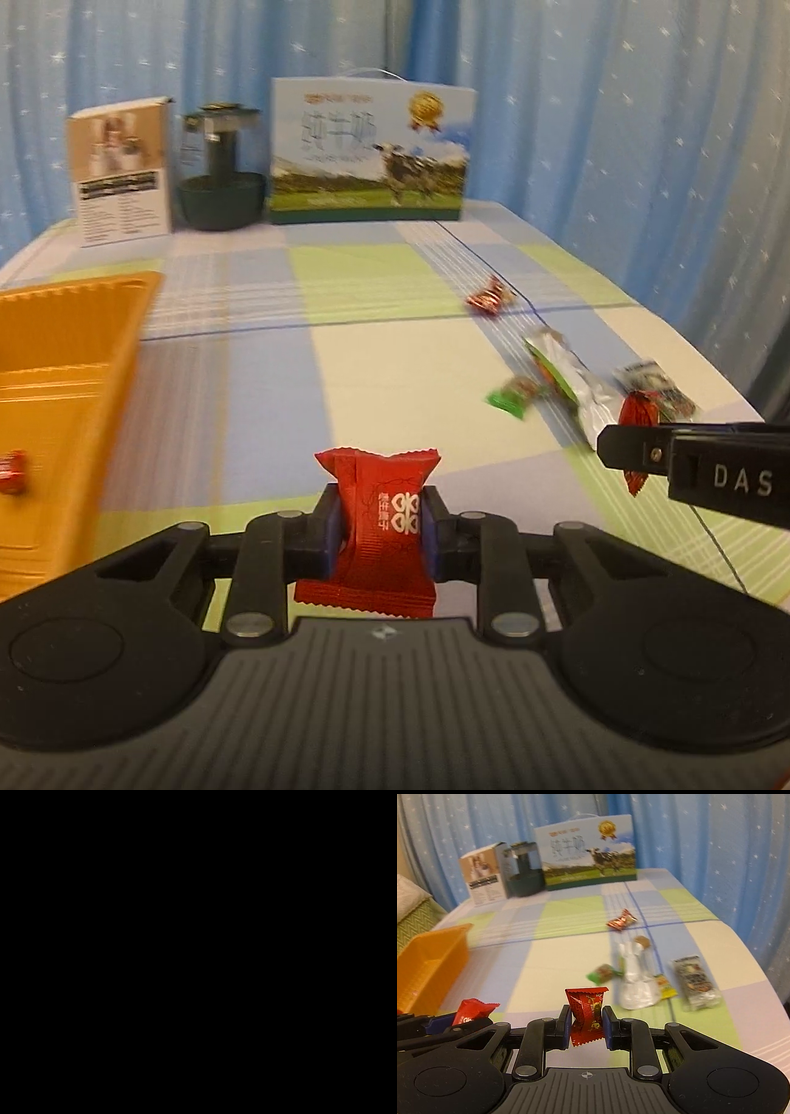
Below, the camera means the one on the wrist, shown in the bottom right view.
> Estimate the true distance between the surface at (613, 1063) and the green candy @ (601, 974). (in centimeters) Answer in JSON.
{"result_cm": 12.5}
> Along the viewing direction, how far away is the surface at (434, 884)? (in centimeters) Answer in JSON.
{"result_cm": 112.6}
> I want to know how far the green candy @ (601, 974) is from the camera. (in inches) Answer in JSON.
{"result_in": 11.2}
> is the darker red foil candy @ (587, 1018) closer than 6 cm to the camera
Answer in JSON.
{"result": false}
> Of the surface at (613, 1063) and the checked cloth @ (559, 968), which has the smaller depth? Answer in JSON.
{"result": "surface at (613, 1063)"}
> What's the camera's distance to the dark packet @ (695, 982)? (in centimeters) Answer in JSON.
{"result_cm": 23.6}
